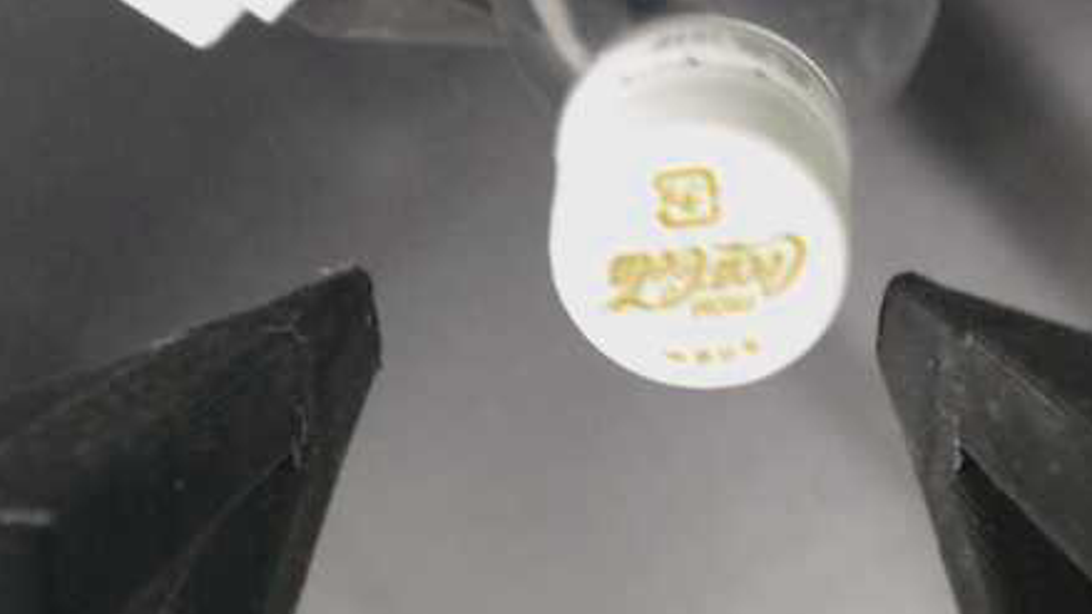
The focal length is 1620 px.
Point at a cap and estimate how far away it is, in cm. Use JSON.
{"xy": [700, 239], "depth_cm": 16.1}
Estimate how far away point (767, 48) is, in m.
0.174
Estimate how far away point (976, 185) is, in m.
0.371
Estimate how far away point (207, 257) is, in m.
0.397
